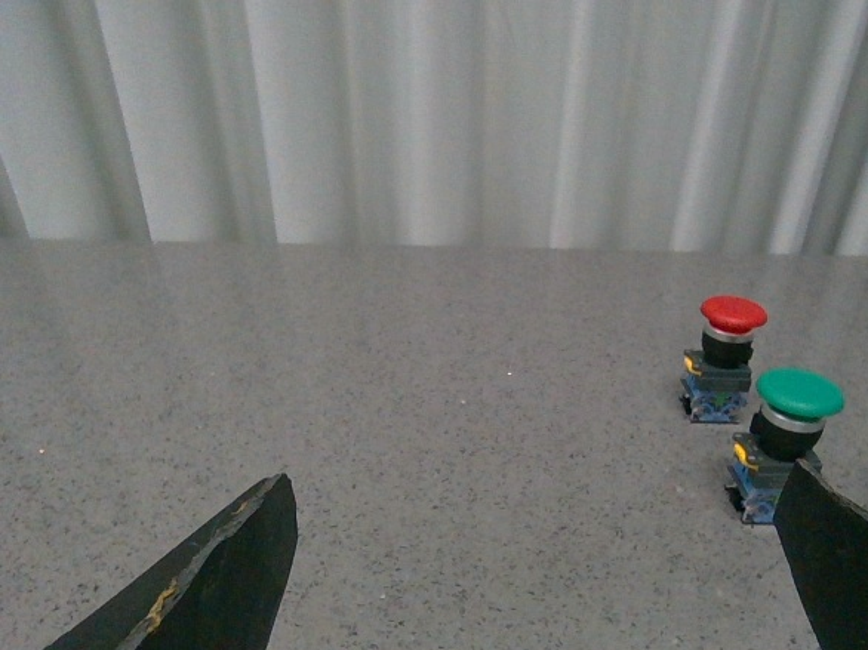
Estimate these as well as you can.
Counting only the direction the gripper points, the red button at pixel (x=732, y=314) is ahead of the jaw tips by 23.9 cm.
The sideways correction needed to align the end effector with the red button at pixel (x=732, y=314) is 14.4 cm to the right.
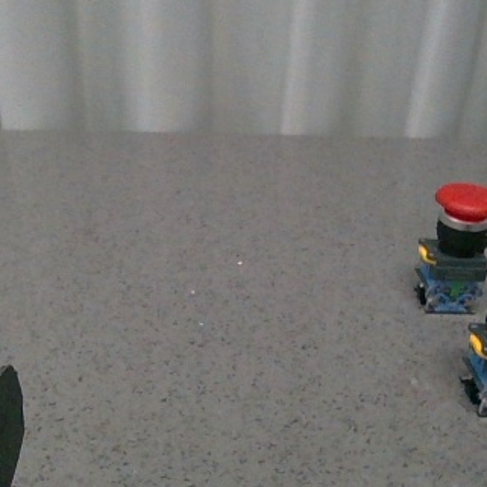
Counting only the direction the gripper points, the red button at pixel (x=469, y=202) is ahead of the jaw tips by 23.9 cm.
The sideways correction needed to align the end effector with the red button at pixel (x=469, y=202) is 14.4 cm to the right.
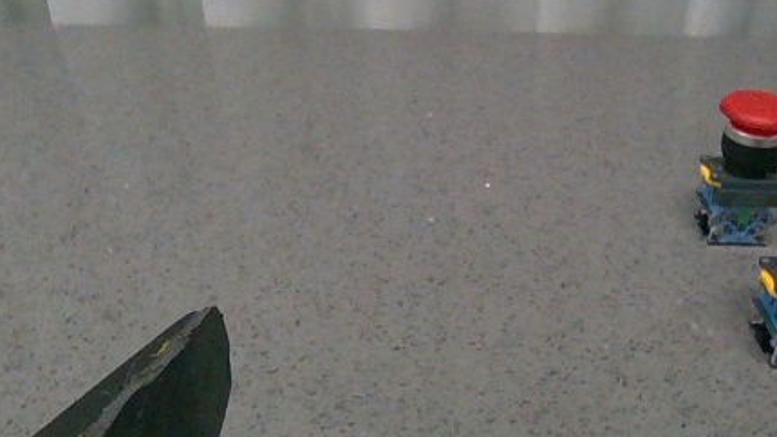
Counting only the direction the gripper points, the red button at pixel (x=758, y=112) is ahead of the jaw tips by 24.0 cm.
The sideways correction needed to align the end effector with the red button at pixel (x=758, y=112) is 14.3 cm to the right.
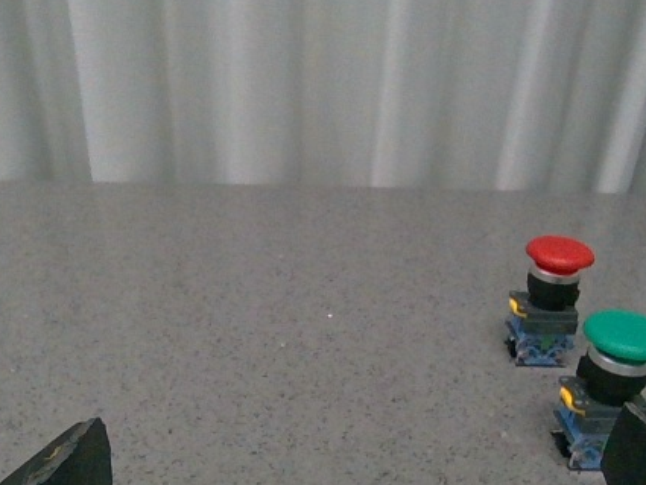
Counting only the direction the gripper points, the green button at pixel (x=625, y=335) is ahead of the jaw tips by 15.5 cm.
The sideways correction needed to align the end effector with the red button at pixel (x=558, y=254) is 14.4 cm to the right.
